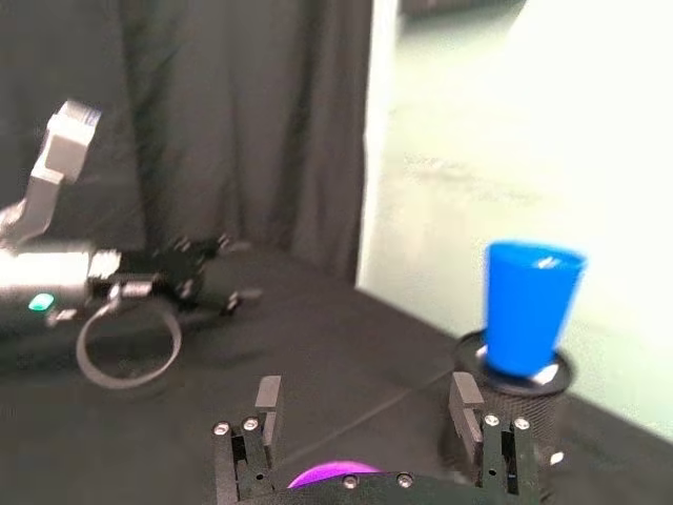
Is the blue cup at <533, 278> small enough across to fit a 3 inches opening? Yes
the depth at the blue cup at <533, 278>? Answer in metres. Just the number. 0.248
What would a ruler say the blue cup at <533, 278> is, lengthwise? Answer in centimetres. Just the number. 9.2
